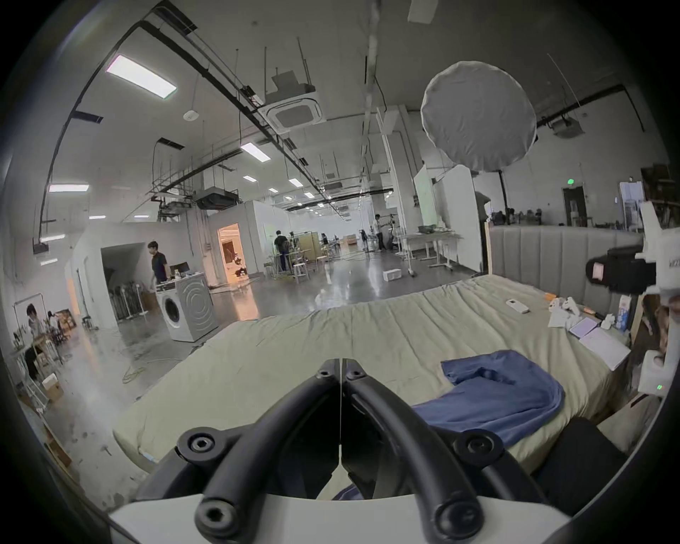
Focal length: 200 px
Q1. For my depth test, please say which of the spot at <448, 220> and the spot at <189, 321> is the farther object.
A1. The spot at <448, 220>.

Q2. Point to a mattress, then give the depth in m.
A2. <293, 353>, 0.79 m

